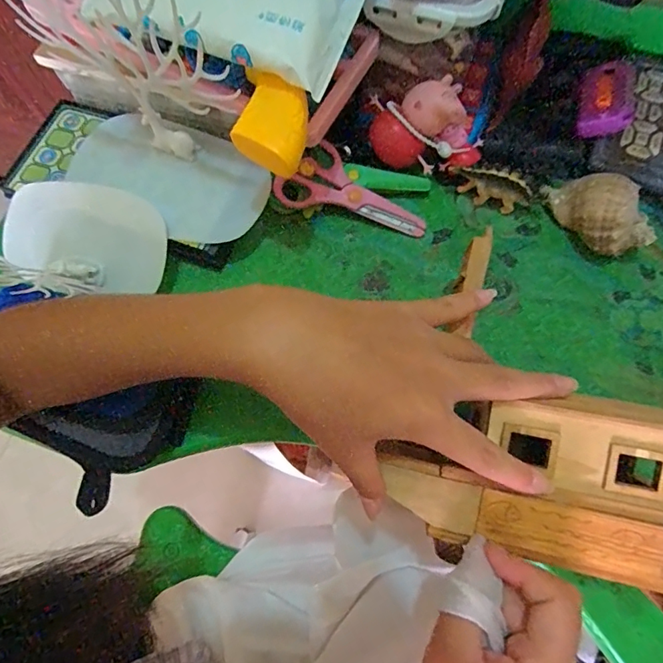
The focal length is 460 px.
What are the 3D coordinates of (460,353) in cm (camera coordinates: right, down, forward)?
(6.4, 1.1, 23.2)

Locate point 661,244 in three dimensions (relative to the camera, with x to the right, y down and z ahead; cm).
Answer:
(25.4, -6.7, 35.8)

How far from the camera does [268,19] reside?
27.6 centimetres

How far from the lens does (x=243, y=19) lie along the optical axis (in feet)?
0.908

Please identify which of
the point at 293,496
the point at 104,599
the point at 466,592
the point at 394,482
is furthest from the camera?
the point at 293,496

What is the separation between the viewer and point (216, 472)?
925 millimetres

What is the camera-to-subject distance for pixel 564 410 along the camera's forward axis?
0.240 metres

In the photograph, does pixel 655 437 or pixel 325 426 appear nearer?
pixel 325 426

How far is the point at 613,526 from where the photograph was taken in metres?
0.230

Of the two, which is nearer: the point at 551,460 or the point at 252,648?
the point at 551,460

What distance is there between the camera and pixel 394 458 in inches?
9.71

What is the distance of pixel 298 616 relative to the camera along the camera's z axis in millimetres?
414

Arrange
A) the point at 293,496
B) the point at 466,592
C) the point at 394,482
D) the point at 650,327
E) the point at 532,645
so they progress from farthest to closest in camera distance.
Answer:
the point at 293,496 > the point at 650,327 > the point at 394,482 > the point at 466,592 > the point at 532,645

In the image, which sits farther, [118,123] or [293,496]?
[293,496]

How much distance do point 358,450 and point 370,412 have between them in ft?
0.081

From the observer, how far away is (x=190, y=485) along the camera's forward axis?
0.909 meters

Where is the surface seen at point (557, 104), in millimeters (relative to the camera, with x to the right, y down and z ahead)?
(182, -183, 374)

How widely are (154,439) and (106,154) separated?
0.802ft

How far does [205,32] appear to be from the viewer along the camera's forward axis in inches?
10.88

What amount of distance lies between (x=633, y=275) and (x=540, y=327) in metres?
0.086

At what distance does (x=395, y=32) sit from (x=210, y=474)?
0.826m

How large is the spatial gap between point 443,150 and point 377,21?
0.099 m

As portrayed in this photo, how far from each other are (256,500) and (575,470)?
2.598 ft
